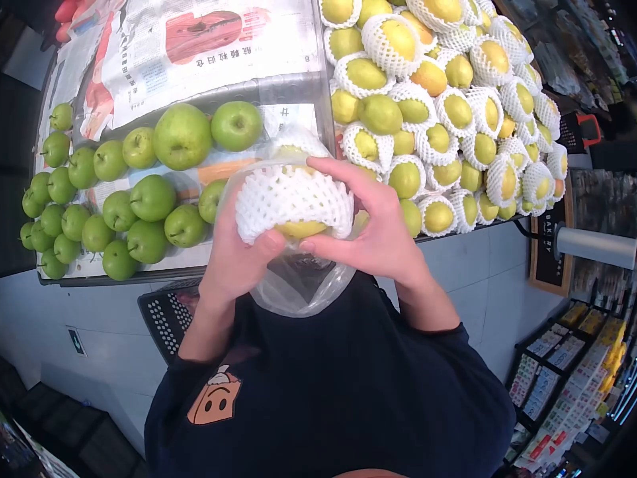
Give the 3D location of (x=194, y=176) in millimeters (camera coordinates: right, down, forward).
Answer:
(-214, -108, 380)

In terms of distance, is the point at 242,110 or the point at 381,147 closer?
the point at 242,110

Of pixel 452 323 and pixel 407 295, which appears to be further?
pixel 452 323

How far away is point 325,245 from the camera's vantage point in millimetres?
216

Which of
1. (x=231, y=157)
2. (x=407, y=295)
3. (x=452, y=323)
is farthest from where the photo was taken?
(x=231, y=157)

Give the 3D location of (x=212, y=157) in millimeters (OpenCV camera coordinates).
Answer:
(-178, -137, 372)

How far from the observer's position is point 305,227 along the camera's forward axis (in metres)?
0.202

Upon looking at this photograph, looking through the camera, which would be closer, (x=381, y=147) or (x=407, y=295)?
(x=407, y=295)

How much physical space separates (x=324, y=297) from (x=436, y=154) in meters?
0.301

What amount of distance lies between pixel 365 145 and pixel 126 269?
469mm

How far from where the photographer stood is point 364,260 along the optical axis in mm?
223

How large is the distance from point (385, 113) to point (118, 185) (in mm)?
487

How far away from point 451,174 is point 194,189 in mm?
464

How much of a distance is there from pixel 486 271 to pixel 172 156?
81.05 inches

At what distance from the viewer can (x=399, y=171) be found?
388mm

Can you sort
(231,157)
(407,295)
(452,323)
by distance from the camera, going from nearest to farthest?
(407,295), (452,323), (231,157)

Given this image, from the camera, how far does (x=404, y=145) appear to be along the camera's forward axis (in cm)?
37.4

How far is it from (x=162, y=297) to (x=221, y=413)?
1.024 meters

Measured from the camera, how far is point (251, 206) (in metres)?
0.177

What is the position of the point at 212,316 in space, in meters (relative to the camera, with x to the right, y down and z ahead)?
(-0.117, 0.088, 0.247)

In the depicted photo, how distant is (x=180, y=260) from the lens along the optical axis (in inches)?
16.26

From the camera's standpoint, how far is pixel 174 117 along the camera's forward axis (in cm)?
27.0

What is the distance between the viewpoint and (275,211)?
17.5cm
